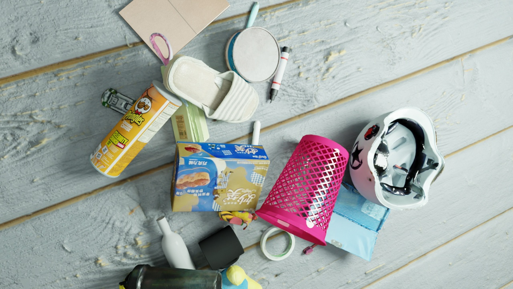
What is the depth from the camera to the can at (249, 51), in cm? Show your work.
Edges: (253, 26), (253, 83)
Real size parallel to the image plane: about 13.4 cm
Size in pixels = 83 - 26 = 57 px
Focal length: about 370 px
Depth = focal length * real size / size in pixels = 370 * 13.4 / 57 = 87.0 cm
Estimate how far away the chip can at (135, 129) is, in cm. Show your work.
Edges: (168, 91), (98, 171)
Real size parallel to the image plane: about 22.5 cm
Size in pixels = sqrt((168 - 98)^2 + (171 - 91)^2) = 106 px
Depth = focal length * real size / size in pixels = 370 * 22.5 / 106 = 78.5 cm
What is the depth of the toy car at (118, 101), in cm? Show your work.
Edges: (102, 93), (129, 108)
Real size parallel to the image plane: about 6.8 cm
Size in pixels = sqrt((129 - 102)^2 + (108 - 93)^2) = 31 px
Depth = focal length * real size / size in pixels = 370 * 6.8 / 31 = 81.2 cm
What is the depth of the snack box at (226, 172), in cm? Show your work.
Edges: (172, 176), (265, 176)
Real size parallel to the image plane: about 21.6 cm
Size in pixels = 265 - 172 = 93 px
Depth = focal length * real size / size in pixels = 370 * 21.6 / 93 = 85.9 cm
